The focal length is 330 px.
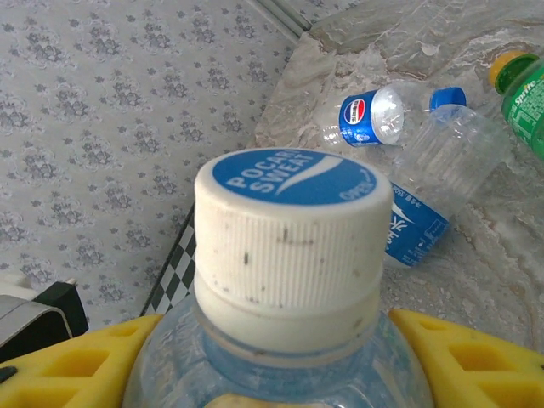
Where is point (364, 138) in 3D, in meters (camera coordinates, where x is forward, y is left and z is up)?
(0.342, -0.094, 0.068)

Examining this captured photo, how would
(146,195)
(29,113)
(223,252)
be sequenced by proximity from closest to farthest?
1. (223,252)
2. (29,113)
3. (146,195)

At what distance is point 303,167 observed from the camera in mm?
74

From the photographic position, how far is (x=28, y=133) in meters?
0.52

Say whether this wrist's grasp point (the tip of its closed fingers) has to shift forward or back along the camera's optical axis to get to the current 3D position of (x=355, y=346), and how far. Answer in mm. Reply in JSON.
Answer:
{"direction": "back", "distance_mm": 26}

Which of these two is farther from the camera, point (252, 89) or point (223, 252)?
point (252, 89)

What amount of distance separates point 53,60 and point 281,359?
0.62 m

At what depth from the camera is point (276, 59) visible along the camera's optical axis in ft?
2.28

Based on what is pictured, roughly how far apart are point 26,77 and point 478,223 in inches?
24.61

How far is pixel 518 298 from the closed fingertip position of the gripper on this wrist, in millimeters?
207

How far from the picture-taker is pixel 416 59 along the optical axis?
14.96 inches

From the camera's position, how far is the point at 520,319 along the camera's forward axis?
214 mm

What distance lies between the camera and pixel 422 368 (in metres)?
0.07

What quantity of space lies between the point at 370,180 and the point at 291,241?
0.080 ft

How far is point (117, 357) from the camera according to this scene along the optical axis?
0.07 meters

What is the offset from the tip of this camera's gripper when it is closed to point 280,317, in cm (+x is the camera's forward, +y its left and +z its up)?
(-3.3, 0.0, 1.5)

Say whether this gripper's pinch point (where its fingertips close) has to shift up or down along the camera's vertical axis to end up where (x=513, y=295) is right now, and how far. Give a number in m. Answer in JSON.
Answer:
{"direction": "down", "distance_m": 0.026}

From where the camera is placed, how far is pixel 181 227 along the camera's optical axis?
667 mm

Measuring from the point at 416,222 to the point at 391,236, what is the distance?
2.1cm

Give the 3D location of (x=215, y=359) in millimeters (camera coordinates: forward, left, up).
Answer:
(66, 11, -31)

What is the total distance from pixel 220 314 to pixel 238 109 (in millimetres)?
652

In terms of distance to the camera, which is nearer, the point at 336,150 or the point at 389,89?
the point at 389,89

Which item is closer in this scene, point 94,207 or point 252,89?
point 94,207

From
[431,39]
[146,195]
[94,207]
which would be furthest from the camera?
[146,195]

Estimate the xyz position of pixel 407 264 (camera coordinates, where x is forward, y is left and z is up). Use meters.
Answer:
(0.258, -0.105, -0.047)

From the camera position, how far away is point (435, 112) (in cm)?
26.2

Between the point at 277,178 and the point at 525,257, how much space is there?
0.775 ft
